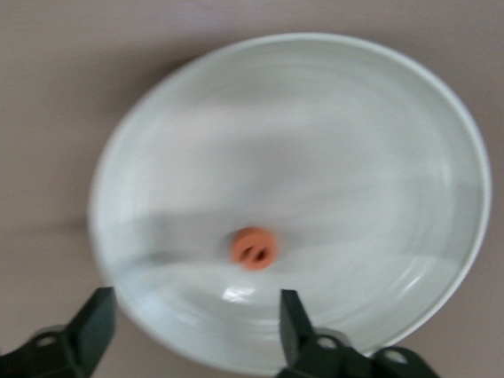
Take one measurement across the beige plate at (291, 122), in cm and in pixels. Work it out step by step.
Physical size: about 19.4 cm
Opposite edges: (93, 245), (486, 157)
Size in the image = sqrt((486 - 93)^2 + (245 - 157)^2) = 403 px
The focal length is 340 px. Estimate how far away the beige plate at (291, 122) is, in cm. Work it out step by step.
Depth = focal length * physical size / size in the image = 340 * 19.4 / 403 = 16.4 cm
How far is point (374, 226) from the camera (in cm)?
19.6
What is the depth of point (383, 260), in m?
0.202
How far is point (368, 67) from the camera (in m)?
0.151
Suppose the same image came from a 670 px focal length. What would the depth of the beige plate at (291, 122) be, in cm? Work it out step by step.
Depth = focal length * physical size / size in the image = 670 * 19.4 / 403 = 32.3 cm
